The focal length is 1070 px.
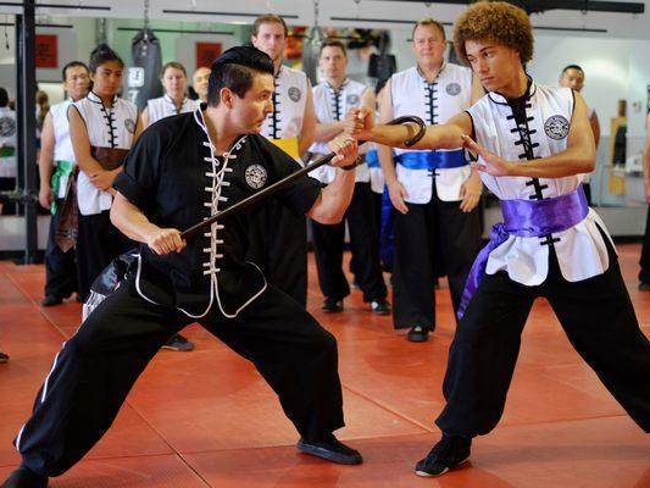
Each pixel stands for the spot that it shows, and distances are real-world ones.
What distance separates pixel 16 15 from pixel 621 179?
6.25 metres

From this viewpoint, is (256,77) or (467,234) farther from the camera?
(467,234)

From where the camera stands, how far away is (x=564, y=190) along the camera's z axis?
345 centimetres

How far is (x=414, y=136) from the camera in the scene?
318 centimetres

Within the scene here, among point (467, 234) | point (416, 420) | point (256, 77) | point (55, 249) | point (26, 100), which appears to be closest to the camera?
point (256, 77)

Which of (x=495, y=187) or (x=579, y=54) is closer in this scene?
(x=495, y=187)

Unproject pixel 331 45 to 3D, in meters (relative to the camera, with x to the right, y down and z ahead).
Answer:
(0.04, -1.31, 7.12)

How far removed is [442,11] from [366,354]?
211 inches

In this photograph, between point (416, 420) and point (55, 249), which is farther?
point (55, 249)

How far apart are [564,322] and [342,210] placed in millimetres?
824

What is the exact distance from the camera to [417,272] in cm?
575

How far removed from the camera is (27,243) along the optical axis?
31.0 ft

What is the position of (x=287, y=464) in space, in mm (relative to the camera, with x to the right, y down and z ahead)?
(-125, 728, 3554)

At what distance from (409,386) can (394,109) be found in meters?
1.72

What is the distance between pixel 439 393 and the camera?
458 centimetres

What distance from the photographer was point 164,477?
341cm

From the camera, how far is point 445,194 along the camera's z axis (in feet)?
18.5

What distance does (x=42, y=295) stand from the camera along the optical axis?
24.9ft

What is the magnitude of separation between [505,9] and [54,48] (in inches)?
262

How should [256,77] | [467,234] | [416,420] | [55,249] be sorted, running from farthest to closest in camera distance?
[55,249] > [467,234] > [416,420] > [256,77]

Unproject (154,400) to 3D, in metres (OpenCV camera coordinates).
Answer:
(-0.71, 0.65, 4.45)

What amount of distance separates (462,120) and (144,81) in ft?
19.1

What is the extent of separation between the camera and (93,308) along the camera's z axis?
11.4 feet
